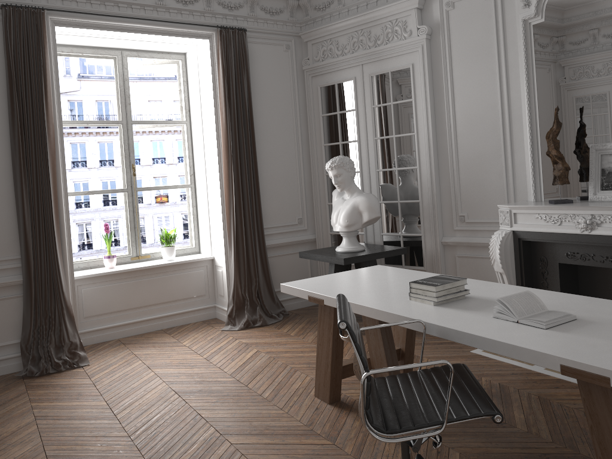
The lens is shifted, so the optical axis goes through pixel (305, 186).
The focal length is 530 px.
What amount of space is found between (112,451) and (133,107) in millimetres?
6476

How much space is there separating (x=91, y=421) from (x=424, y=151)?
359cm

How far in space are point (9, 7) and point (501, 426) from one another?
485cm

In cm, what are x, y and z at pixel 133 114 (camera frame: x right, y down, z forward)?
(-280, -117, 859)

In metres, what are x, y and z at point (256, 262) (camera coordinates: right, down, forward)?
(-0.53, 0.80, 5.59)

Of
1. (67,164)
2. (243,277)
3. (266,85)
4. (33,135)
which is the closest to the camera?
(33,135)

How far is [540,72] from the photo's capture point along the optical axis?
14.2 feet

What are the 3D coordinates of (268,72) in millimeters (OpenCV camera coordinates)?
(-420, -1281, 5935)

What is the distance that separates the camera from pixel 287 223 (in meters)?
6.01

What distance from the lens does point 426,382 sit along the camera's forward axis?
232 centimetres

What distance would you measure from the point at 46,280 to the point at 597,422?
424 centimetres

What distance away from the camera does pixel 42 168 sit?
181 inches

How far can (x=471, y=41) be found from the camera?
15.8ft

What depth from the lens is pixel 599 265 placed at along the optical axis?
3.77m

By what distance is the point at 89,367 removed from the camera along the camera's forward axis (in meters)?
4.50

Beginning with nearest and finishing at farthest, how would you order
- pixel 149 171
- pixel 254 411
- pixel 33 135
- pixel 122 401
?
pixel 254 411 < pixel 122 401 < pixel 33 135 < pixel 149 171

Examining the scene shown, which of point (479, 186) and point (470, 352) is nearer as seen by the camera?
point (470, 352)

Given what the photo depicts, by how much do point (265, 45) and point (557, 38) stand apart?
302 cm

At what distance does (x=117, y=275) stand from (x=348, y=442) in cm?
327

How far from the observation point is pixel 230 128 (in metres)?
5.51

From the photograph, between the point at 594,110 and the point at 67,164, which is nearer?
the point at 594,110

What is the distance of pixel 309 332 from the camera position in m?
5.06

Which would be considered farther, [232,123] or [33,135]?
[232,123]
